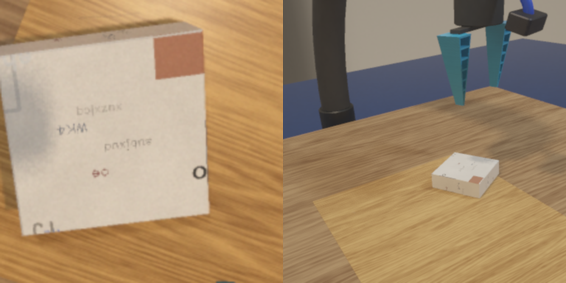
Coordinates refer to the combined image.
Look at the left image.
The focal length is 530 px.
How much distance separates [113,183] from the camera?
0.234 meters

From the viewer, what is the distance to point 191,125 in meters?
0.232

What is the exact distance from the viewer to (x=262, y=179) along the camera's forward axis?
279 mm

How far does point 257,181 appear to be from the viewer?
0.279 metres

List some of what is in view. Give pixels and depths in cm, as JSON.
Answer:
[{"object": "box", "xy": [106, 126], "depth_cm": 22.4}]

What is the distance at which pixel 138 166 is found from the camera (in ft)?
0.766

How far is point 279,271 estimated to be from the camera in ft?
0.983
